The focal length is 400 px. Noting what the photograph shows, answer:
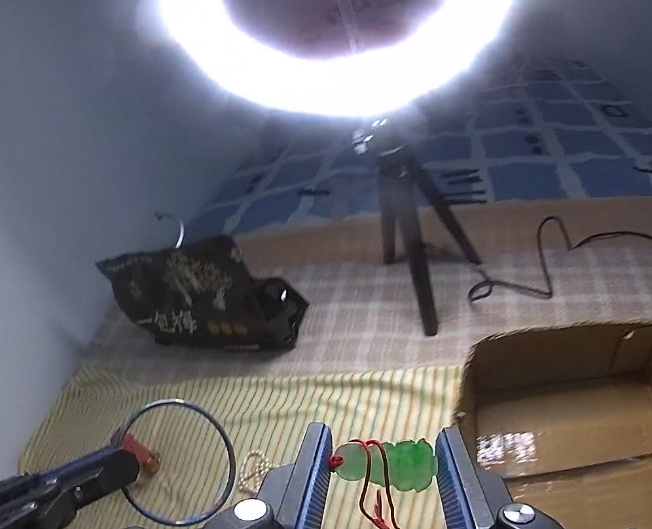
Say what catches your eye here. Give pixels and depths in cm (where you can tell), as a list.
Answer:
- hoop [179,461]
- green pendant [407,465]: 12.0 cm

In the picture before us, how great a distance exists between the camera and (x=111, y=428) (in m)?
0.412

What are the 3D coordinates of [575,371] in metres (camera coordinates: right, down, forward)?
(0.195, 0.080, 0.265)

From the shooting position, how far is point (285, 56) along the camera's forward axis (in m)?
0.292

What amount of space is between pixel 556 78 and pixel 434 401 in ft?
3.578

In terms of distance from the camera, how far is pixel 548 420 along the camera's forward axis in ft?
0.835

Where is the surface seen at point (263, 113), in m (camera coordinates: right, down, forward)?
(-0.197, -0.463, 1.161)

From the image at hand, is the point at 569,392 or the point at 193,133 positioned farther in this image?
the point at 193,133

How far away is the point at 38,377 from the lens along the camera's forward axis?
0.492m

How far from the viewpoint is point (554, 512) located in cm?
20.1

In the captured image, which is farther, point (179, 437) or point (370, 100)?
point (179, 437)

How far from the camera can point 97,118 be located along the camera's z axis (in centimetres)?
63.4

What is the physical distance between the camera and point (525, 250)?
1.377 ft

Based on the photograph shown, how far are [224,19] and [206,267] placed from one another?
23.0 cm

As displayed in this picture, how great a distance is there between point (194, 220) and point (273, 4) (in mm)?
639

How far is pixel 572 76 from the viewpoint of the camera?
94.9 cm

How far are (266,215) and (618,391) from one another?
2.002ft

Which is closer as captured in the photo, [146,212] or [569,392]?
[569,392]
